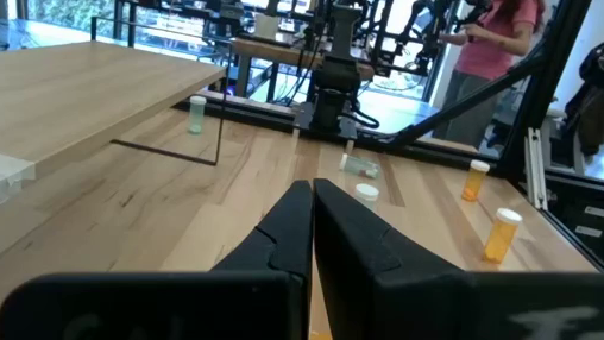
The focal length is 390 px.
**Question:** How far must the end effector move forward until its tips are level with the white cap seen at (507, 215)?
A. 9.8 centimeters
B. 48.8 centimeters
C. 28.6 centimeters
D. 16.8 centimeters
**Answer:** C. 28.6 centimeters

**Question:** The white cap seen at (507, 215) left of the gripper?
A. Yes
B. No
**Answer:** B. No

**Question:** As the gripper's camera sees it, which way, up or down, to aim at the white cap seen at (507, 215)?
A. up
B. down
**Answer:** B. down

